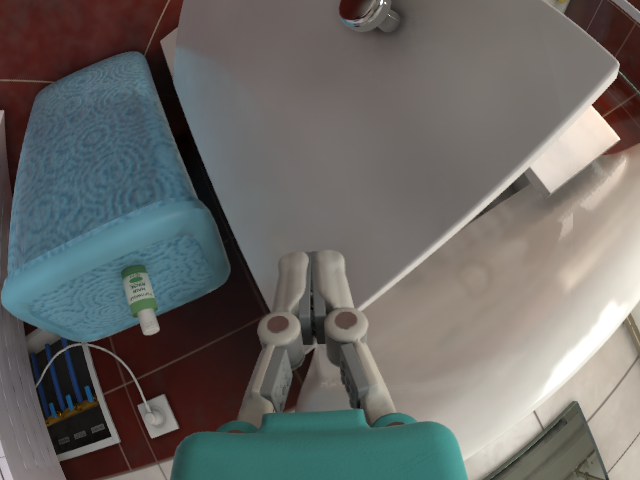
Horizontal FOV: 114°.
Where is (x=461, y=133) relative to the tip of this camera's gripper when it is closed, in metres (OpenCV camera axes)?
(0.062, -0.061, 0.001)

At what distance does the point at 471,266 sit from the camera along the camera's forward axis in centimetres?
31.2

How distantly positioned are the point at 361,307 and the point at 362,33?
6.28 inches

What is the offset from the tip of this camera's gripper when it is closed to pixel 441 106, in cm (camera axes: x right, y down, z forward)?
(5.5, -7.4, 0.5)

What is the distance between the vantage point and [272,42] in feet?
0.673

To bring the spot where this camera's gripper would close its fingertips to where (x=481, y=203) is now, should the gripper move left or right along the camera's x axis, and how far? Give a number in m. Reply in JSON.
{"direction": "right", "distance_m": 0.069}

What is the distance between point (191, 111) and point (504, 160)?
40.5cm

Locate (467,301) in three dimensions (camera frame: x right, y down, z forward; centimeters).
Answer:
(11.8, 4.9, 23.6)

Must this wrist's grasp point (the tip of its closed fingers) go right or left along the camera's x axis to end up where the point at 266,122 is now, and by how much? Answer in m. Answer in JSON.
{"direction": "left", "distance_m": 0.038}

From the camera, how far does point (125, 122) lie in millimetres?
436

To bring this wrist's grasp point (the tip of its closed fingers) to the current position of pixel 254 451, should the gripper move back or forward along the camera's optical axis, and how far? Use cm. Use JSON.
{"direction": "back", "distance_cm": 7.0}

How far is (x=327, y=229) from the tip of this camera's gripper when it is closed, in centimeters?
8.4

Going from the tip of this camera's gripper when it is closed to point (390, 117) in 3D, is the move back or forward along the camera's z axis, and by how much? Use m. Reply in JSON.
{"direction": "forward", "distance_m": 0.027}

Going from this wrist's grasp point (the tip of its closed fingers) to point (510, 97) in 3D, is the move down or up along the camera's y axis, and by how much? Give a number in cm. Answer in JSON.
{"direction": "up", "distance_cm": 7.1}

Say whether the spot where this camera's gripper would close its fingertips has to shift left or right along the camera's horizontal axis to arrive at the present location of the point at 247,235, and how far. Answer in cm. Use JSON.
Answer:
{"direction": "left", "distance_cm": 6.9}

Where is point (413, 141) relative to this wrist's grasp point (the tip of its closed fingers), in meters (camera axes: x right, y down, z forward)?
(0.046, -0.061, 0.020)

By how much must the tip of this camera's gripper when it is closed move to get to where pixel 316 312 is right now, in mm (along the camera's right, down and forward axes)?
(2, 6, -22)

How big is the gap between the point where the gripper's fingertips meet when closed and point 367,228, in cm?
6.4

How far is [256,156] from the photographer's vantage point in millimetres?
254
